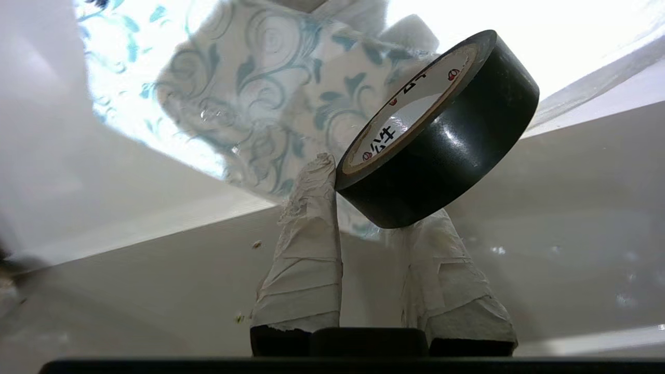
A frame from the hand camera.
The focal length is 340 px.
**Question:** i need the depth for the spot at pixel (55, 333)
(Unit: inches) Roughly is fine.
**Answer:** 11 in.

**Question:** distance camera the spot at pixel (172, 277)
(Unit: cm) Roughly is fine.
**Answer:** 29 cm or so.

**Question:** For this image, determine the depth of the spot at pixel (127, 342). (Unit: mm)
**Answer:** 255 mm.

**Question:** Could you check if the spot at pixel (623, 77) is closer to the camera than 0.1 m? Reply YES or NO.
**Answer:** NO

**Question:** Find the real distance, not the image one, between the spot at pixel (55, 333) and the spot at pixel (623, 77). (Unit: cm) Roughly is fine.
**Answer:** It's about 47 cm.

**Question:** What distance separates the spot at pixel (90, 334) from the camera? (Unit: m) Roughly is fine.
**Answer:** About 0.27 m from the camera.

